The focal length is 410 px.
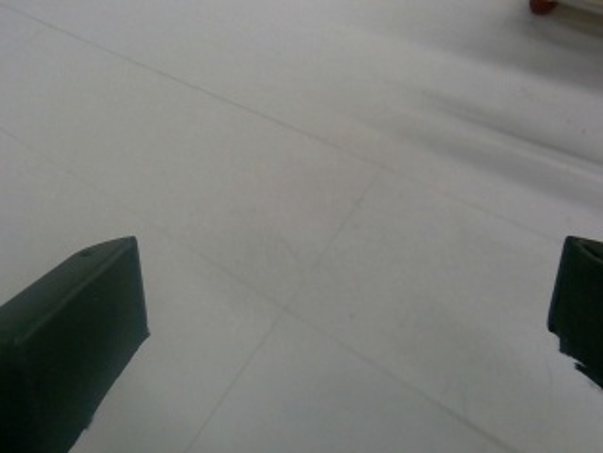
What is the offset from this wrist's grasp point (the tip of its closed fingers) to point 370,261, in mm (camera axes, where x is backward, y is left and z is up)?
(-83, -22, -8)

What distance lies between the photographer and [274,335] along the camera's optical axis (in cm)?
18.5

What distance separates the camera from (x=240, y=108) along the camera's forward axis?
257 mm

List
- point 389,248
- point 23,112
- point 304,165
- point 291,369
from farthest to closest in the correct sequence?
point 23,112
point 304,165
point 389,248
point 291,369

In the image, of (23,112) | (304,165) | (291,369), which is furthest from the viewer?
(23,112)

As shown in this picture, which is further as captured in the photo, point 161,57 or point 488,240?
point 161,57

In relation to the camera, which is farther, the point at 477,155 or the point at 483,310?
the point at 477,155

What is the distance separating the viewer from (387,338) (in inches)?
6.97

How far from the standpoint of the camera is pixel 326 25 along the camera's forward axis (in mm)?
285

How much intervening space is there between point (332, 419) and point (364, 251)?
0.250 ft

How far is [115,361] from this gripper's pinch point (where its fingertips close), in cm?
6.0

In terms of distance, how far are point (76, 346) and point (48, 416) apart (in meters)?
0.011

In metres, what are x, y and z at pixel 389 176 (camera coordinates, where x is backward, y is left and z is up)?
(-0.218, -0.047, 0.027)

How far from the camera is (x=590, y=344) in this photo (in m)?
0.079

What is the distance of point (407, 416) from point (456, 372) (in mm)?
27

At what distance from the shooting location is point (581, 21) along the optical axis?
25.5 cm

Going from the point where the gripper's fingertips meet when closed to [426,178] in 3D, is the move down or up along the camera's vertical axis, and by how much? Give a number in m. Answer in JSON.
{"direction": "up", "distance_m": 0.034}

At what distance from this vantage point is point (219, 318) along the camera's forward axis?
19.2 centimetres

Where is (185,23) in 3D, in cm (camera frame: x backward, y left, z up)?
(-30.8, 8.7, 15.3)

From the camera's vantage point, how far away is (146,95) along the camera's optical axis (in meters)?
0.275

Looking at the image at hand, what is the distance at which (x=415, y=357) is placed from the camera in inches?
6.76

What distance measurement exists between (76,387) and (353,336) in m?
0.129

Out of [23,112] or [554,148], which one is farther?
[23,112]

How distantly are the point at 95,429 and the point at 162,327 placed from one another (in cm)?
4.9

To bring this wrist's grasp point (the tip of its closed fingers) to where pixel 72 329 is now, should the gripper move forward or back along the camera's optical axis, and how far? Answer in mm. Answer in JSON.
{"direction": "back", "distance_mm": 46}

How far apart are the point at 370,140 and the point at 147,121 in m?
0.141

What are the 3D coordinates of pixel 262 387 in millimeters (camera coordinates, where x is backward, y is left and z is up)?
(-174, 16, -69)
